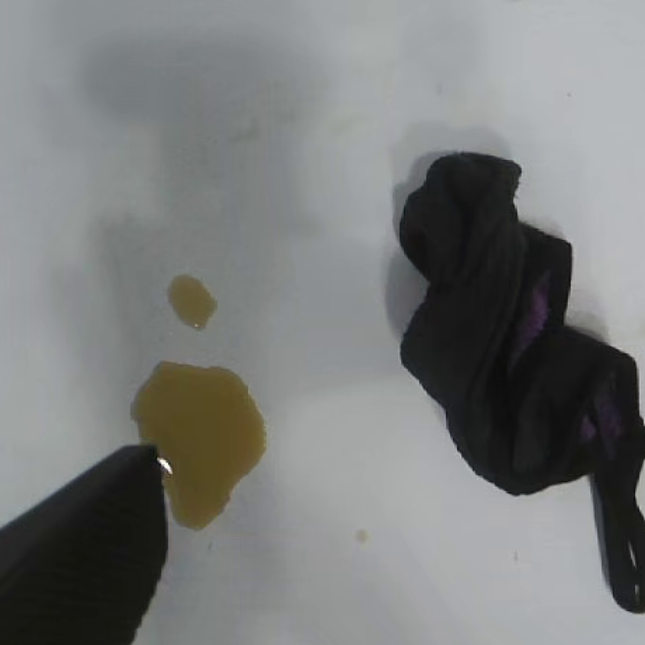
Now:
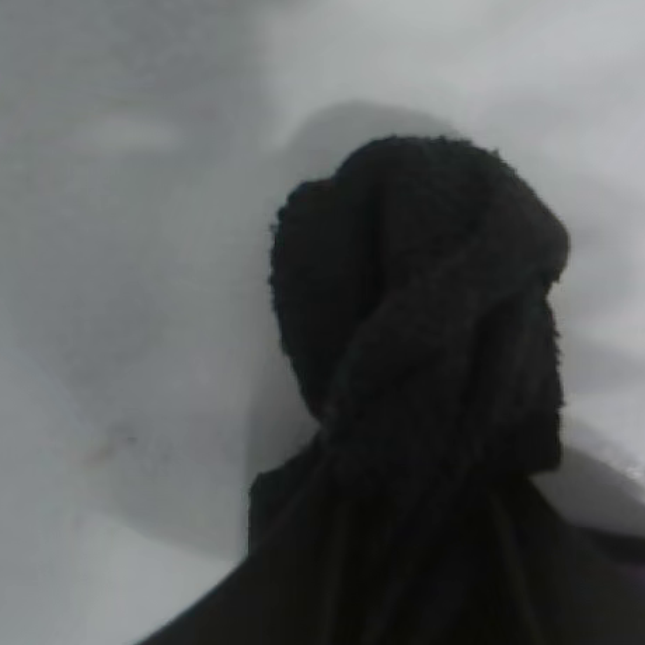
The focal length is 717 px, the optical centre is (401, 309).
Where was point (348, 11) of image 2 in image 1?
[262, 295]
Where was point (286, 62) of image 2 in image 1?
[242, 319]
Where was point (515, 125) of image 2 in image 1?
[339, 327]
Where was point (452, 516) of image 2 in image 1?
moved
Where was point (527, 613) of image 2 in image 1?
on the gripper
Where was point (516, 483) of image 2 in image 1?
on the gripper
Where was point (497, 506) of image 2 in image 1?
on the gripper
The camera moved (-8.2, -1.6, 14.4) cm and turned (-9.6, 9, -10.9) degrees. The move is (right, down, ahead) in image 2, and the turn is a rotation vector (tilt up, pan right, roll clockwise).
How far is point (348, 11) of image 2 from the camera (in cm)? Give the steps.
In image 1: (262, 295)
Lens distortion: small
Without the rotation = (262, 295) rotated by (9.6, -9, 10.9) degrees = (154, 131)
Disparity in x = 154 − 348 = -194 px
Pixels from centre = 154 − 401 = -247 px
Depth = (focal length × move right − pixels from centre × move ahead) / disparity = (717 × (-8.2) − (-247) × 14.4) / (-194) = (-5879.4 − (-3556.8)) / (-194) = -2322.6 / (-194) = 12.0 cm
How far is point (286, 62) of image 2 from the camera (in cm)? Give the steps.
In image 1: (242, 319)
Lens distortion: small
Without the rotation = (242, 319) rotated by (9.6, -9, 10.9) degrees = (128, 152)
Disparity in x = 128 − 286 = -158 px
Pixels from centre = 128 − 401 = -273 px
Depth = (focal length × move right − pixels from centre × move ahead) / disparity = (717 × (-8.2) − (-273) × 14.4) / (-158) = (-5879.4 − (-3931.2)) / (-158) = -1948.2 / (-158) = 12.3 cm
